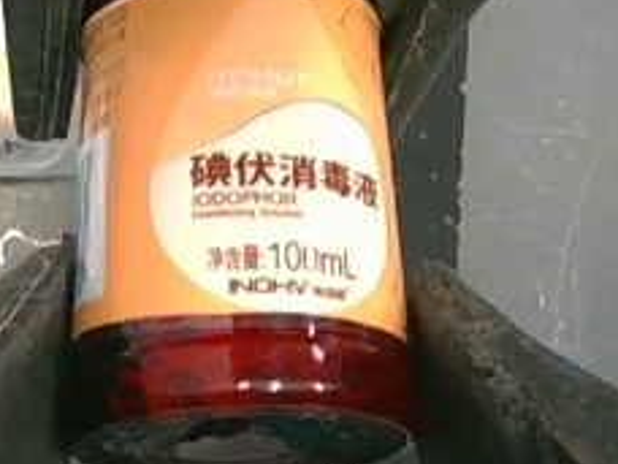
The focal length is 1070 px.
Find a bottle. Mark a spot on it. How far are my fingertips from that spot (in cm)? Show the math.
Where the fingertips would meet: at (244, 281), depth ≈ 14.9 cm
Bottle: at (237, 288), depth ≈ 11.9 cm
Ahead = object depth - fingertip depth = 11.9 - 14.9 = -3.0 cm
Right of the fingertips ≈ 0.0 cm
Down from the fingertips ≈ -0.3 cm
Total distance = √(ahead² + right² + down²) = √((-3.0)² + 0.0² + (-0.3)²) = 3.0 cm
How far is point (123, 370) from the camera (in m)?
0.12
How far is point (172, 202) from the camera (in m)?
0.12
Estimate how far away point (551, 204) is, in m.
0.49
